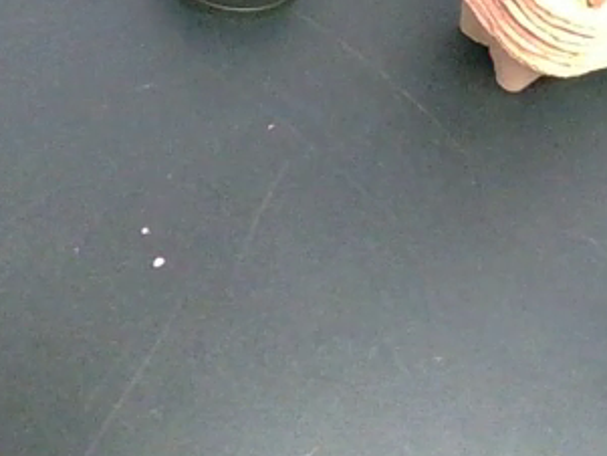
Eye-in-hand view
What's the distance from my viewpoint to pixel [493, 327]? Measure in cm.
38.6
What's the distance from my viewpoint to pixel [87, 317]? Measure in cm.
34.2
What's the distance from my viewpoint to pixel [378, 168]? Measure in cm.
41.9
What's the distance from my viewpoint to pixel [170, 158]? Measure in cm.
39.2
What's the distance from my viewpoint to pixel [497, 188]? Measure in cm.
43.0
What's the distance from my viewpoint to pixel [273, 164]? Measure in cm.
40.5
